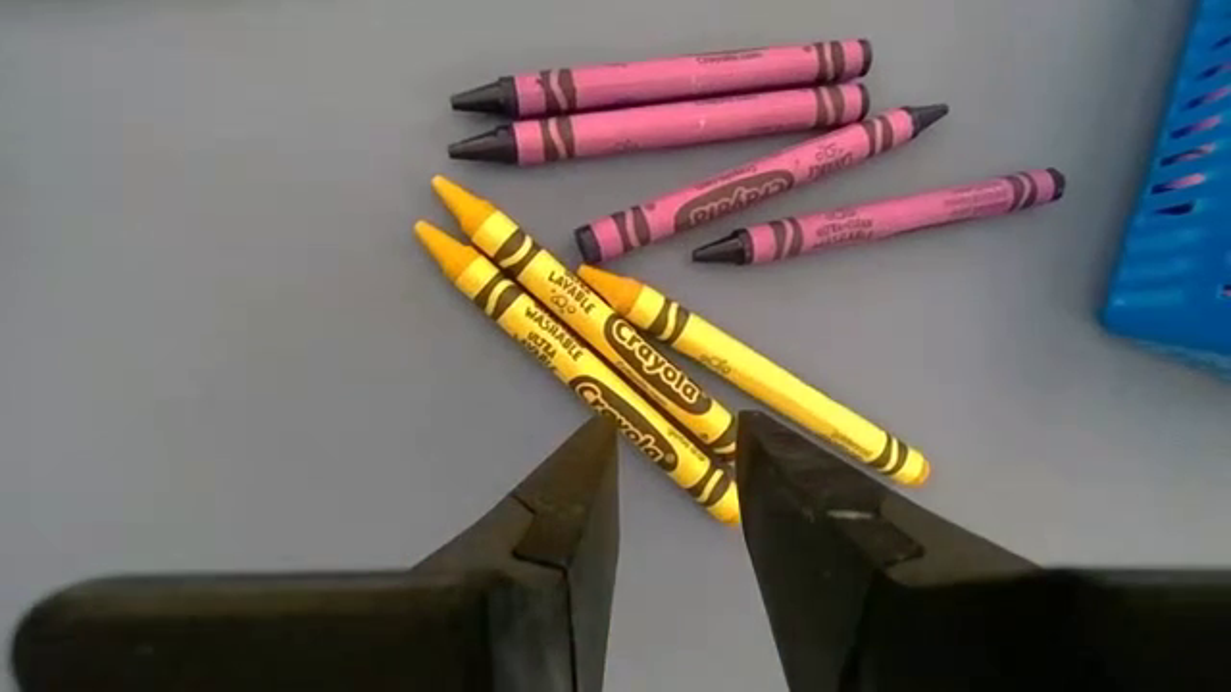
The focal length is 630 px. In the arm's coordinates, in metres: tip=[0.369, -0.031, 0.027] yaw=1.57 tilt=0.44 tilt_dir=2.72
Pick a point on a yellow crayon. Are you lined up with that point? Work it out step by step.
Yellow crayon: at (651, 310)
Spot straight below the gripper: (638, 434)
Error right in the picture ≈ 0.002 m
Error up in the picture ≈ 0.027 m
Picture right, in the arm's axes = (cos(yaw), sin(yaw)) = (cos(1.57), sin(1.57)) = (0.001, 1.000)
Picture up, in the arm's axes = (-sin(yaw), cos(yaw)) = (-1.000, 0.001)
Move = error right · picture right + error up · picture up = 0.002 · (0.001, 1.000) + 0.027 · (-1.000, 0.001) = (-0.027, 0.002) m
Goal = tip + move = (0.369, -0.031) + (-0.027, 0.002) = (0.342, -0.029) m
Distance to move = √((-0.027)² + 0.002²) = 0.027 m
Lined up (within 0.02 m)? 0.027 ≥ 0.02, so no
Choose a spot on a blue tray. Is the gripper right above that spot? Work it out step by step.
Blue tray: at (1168, 296)
Spot straight below the gripper: (638, 434)
Error right in the picture ≈ 0.117 m
Error up in the picture ≈ 0.031 m
Picture right, in the arm's axes = (cos(yaw), sin(yaw)) = (cos(1.57), sin(1.57)) = (0.001, 1.000)
Picture up, in the arm's axes = (-sin(yaw), cos(yaw)) = (-1.000, 0.001)
Move = error right · picture right + error up · picture up = 0.117 · (0.001, 1.000) + 0.031 · (-1.000, 0.001) = (-0.031, 0.117) m
Goal = tip + move = (0.369, -0.031) + (-0.031, 0.117) = (0.338, 0.086) m
Distance to move = √((-0.031)² + 0.117²) = 0.121 m
Lined up (within 0.02 m)? 0.121 ≥ 0.02, so no
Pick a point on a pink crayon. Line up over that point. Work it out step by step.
Pink crayon: at (831, 152)
Spot straight below the gripper: (638, 434)
Error right in the picture ≈ 0.043 m
Error up in the picture ≈ 0.062 m
Picture right, in the arm's axes = (cos(yaw), sin(yaw)) = (cos(1.57), sin(1.57)) = (0.001, 1.000)
Picture up, in the arm's axes = (-sin(yaw), cos(yaw)) = (-1.000, 0.001)
Move = error right · picture right + error up · picture up = 0.043 · (0.001, 1.000) + 0.062 · (-1.000, 0.001) = (-0.062, 0.043) m
Goal = tip + move = (0.369, -0.031) + (-0.062, 0.043) = (0.307, 0.012) m
Distance to move = √((-0.062)² + 0.043²) = 0.075 m
Lined up before the move (within 0.02 m)? 0.075 ≥ 0.02, so no
